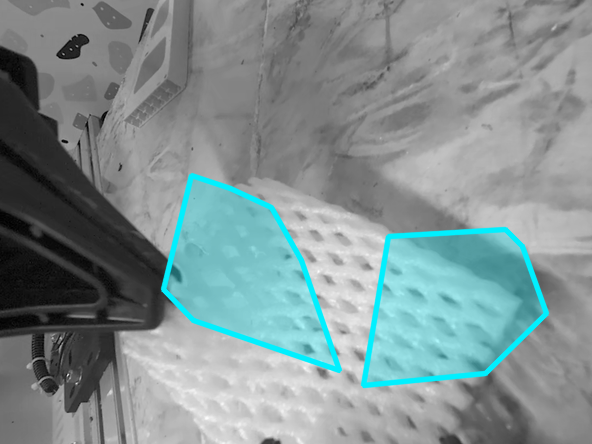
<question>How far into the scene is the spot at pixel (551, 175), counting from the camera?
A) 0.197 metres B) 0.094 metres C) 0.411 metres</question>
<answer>B</answer>
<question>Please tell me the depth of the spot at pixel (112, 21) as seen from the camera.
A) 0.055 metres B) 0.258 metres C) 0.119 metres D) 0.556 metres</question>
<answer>D</answer>
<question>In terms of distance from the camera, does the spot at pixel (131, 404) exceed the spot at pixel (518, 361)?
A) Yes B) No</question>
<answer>A</answer>
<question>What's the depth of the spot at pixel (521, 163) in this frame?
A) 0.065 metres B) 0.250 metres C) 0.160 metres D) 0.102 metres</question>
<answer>D</answer>
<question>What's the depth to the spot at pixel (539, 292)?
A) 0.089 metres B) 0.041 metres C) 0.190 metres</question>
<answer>A</answer>
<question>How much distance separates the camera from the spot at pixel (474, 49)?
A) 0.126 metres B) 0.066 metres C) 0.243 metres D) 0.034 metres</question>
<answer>A</answer>
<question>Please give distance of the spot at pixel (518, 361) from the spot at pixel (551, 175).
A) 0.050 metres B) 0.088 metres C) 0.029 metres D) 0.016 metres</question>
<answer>A</answer>
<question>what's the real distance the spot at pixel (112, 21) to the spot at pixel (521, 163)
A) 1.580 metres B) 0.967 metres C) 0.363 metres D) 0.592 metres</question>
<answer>D</answer>
